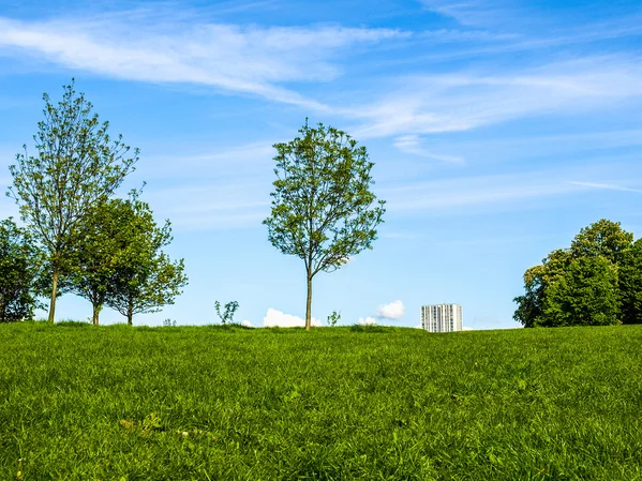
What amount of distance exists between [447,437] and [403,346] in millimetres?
10000

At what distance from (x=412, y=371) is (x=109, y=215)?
3248cm

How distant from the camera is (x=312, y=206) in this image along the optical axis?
3912 centimetres

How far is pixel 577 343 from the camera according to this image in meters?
17.8

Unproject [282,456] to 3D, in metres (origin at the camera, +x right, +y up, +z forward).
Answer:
(-0.42, -2.38, 6.46)

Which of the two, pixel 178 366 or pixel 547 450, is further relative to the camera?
pixel 178 366

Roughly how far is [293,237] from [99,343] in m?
23.2

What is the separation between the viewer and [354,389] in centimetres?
988

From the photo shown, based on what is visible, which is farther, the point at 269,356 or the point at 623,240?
the point at 623,240

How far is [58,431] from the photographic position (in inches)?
289

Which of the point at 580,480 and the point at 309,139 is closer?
the point at 580,480

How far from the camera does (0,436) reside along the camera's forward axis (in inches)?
279

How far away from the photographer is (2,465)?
20.2 ft

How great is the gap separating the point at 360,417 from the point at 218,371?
4194 millimetres

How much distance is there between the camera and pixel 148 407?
27.0 feet

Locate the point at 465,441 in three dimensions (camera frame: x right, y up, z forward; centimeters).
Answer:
(164, -229, 668)

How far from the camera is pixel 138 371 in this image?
11200 mm

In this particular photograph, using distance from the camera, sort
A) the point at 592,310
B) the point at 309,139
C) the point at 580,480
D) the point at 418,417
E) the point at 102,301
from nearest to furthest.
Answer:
the point at 580,480 → the point at 418,417 → the point at 309,139 → the point at 102,301 → the point at 592,310

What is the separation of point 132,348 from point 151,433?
8.32 m

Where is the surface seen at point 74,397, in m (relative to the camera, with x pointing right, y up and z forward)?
(-3.69, -2.36, 8.78)

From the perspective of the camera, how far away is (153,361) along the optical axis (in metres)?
12.4

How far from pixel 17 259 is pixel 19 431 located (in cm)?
4610

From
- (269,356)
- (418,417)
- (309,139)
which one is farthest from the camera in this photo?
(309,139)
